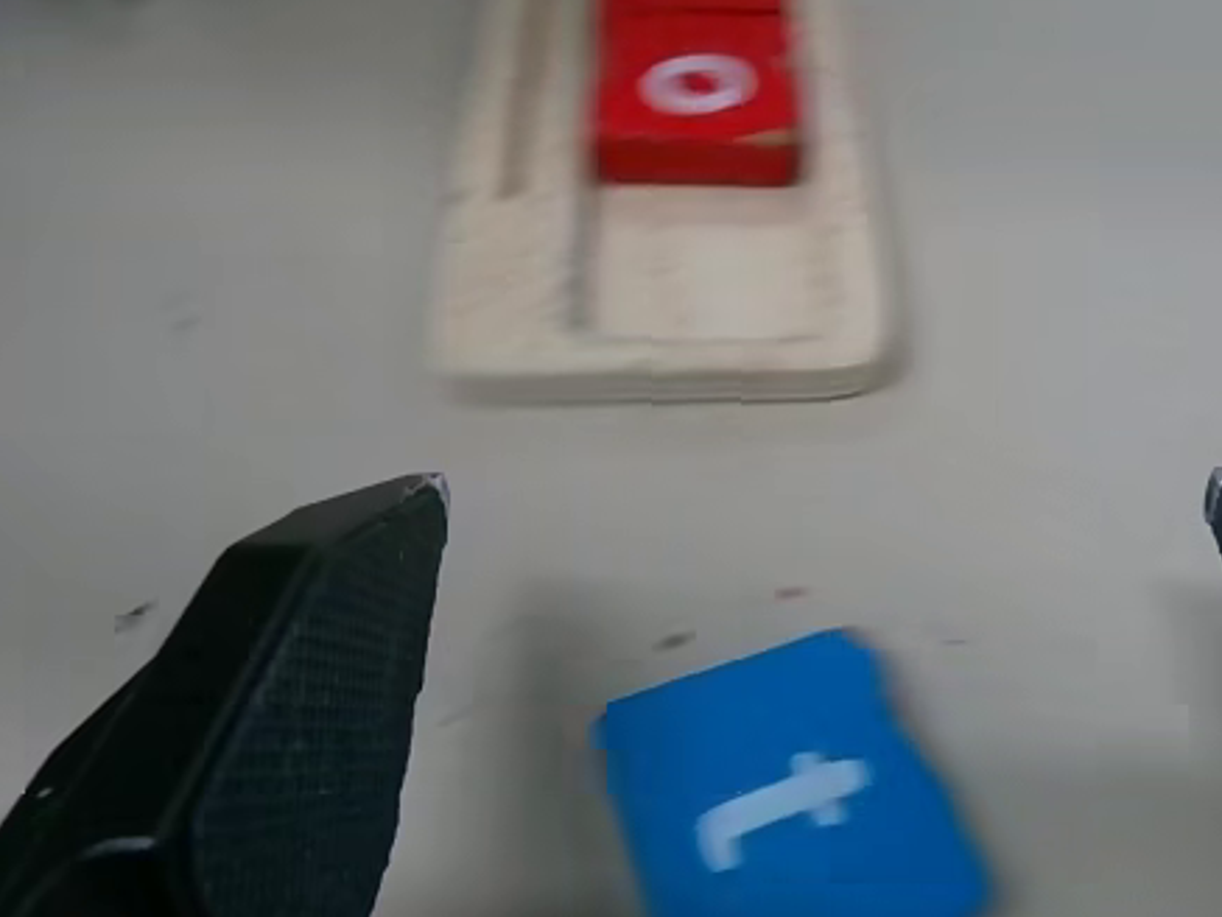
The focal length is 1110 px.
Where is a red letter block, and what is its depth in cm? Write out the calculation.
Location: (694, 85)
Edges: (597, 100), (798, 100)
Span in pixels = 798 - 597 = 201 px
Actual span: about 3.0 cm
Distance = focal length * actual span / span in pixels = 1110 * 3.0 / 201 = 16.6 cm
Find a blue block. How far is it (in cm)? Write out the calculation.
Location: (801, 851)
Edges: (637, 872), (932, 774)
Span in pixels = sqrt((932 - 637)^2 + (872 - 774)^2) = 311 px
Actual span: about 3.0 cm
Distance = focal length * actual span / span in pixels = 1110 * 3.0 / 311 = 10.7 cm
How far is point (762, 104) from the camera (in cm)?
16.2
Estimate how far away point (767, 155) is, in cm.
15.9
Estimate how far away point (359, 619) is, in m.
0.080
